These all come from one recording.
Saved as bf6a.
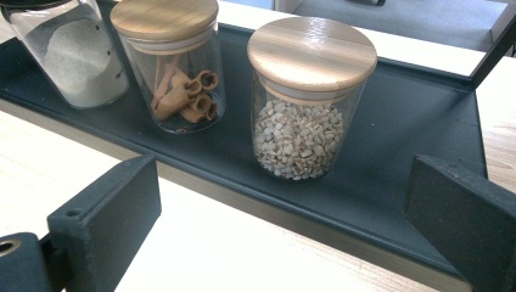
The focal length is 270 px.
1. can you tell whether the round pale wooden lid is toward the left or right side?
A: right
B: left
B
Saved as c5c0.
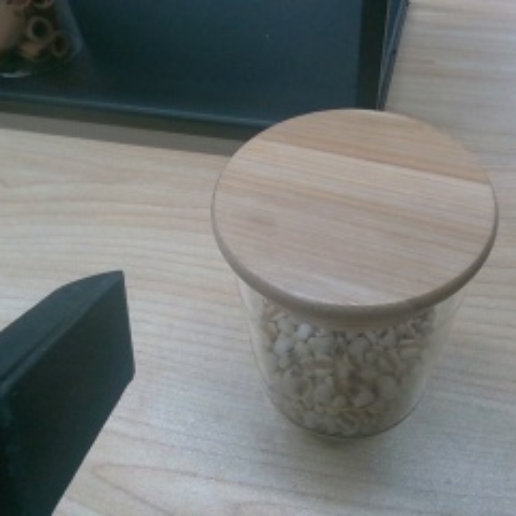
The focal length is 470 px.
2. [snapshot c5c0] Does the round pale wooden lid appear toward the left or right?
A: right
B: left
A
